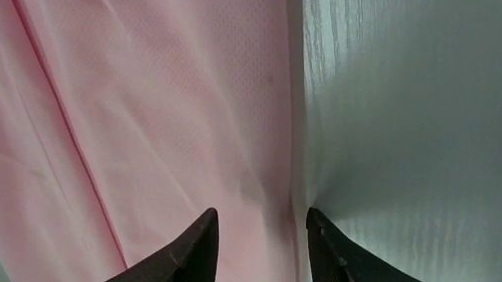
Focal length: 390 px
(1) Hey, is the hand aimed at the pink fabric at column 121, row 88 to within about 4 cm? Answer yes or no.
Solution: No
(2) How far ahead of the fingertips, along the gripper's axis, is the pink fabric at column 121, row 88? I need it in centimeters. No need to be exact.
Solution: 4 cm
